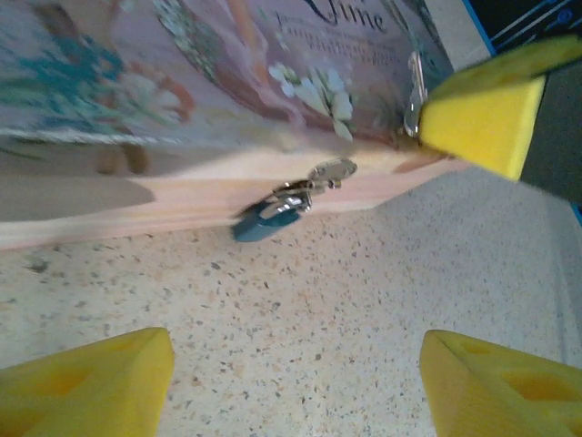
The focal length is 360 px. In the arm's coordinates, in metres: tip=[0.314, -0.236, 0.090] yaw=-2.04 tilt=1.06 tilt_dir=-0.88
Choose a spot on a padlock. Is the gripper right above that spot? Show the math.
Padlock: at (269, 218)
Where the gripper would land: (189, 363)
Error right in the picture: about 0.012 m
Error up in the picture: about 0.056 m
Picture right, in the arm's axes = (cos(yaw), sin(yaw)) = (cos(-2.04), sin(-2.04)) = (-0.452, -0.892)
Picture up, in the arm's axes = (-sin(yaw), cos(yaw)) = (0.892, -0.452)
Move = error right * picture right + error up * picture up = 0.012 * (-0.452, -0.892) + 0.056 * (0.892, -0.452) = (0.045, -0.036) m
New position = tip + move = (0.314, -0.236) + (0.045, -0.036) = (0.359, -0.272) m
Length of the move = sqrt(0.045^2 + (-0.036)^2) = 0.058 m
Lined up (within 0.02 m)? 0.058 >= 0.02, so no
